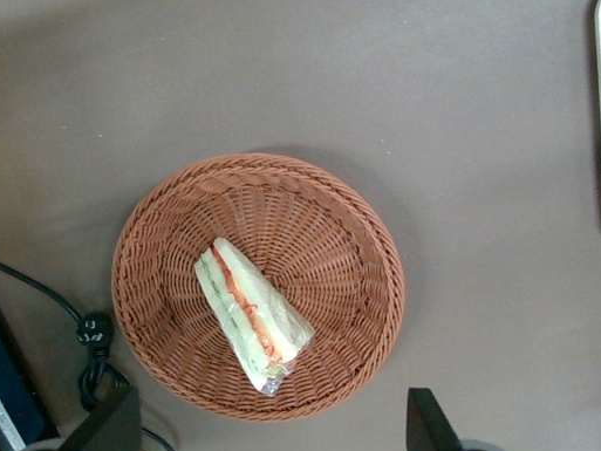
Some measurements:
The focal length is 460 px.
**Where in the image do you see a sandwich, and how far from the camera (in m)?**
(x=253, y=312), 0.418 m

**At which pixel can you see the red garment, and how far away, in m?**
not in the image

